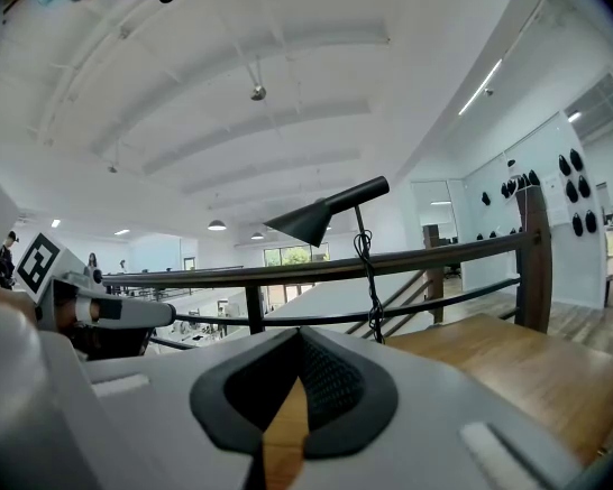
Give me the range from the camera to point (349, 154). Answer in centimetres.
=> roughly 396.2 centimetres
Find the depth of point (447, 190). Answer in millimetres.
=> roughly 2955 millimetres
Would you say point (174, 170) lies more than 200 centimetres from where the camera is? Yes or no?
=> yes
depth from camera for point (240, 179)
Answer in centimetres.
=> roughly 425.4 centimetres
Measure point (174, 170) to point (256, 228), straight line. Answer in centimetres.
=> roughly 340.5 centimetres
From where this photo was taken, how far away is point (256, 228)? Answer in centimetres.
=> roughly 626.6 centimetres
